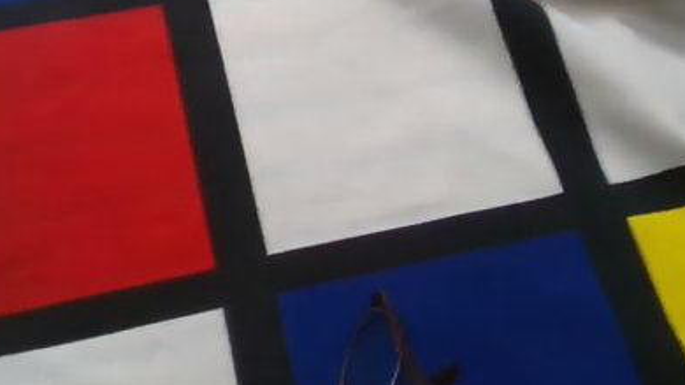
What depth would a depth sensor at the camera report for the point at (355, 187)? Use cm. Somewhere near 41.3 centimeters.
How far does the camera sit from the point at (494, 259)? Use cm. The depth is 39.7 centimeters.
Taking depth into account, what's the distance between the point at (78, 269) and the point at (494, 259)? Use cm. It comes to 20.5 centimeters.
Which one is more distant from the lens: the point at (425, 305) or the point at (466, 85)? I think the point at (466, 85).
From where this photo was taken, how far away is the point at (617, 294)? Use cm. I'd estimate 39.1 centimeters.
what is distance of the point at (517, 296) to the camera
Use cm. 38.9 centimeters or so.
